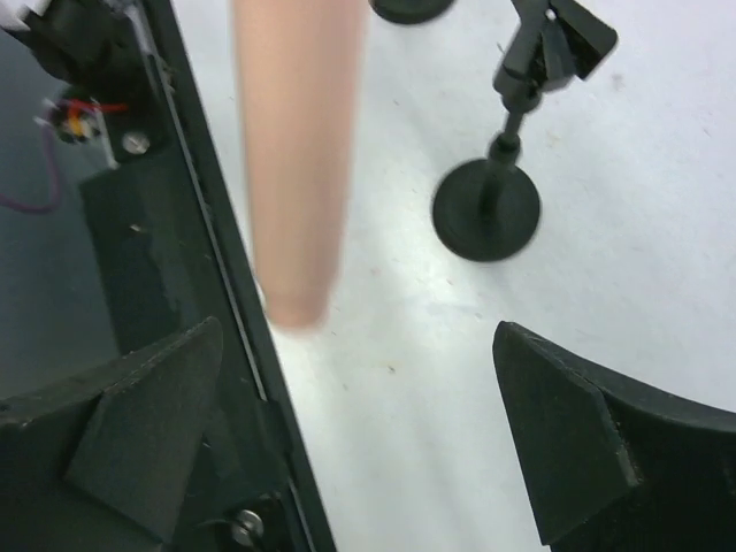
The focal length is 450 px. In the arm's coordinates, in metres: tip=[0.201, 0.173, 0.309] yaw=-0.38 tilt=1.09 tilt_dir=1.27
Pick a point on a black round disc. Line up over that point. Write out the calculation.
Black round disc: pixel (499, 235)
Where the gripper would land: (404, 359)
Offset right in the image ≈ 0.097 m
Offset up in the image ≈ 0.122 m
Image right, in the arm's axes = (cos(yaw), sin(yaw)) = (cos(-0.38), sin(-0.38)) = (0.929, -0.371)
Image up, in the arm's axes = (-sin(yaw), cos(yaw)) = (0.371, 0.929)
Move = offset right × image right + offset up × image up = 0.097 × (0.929, -0.371) + 0.122 × (0.371, 0.929) = (0.135, 0.077) m
New position = tip + move = (0.201, 0.173) + (0.135, 0.077) = (0.336, 0.250) m
Distance to move = √(0.135² + 0.077²) = 0.155 m
Lined up to begin with (within 0.02 m)? 0.155 ≥ 0.02, so no
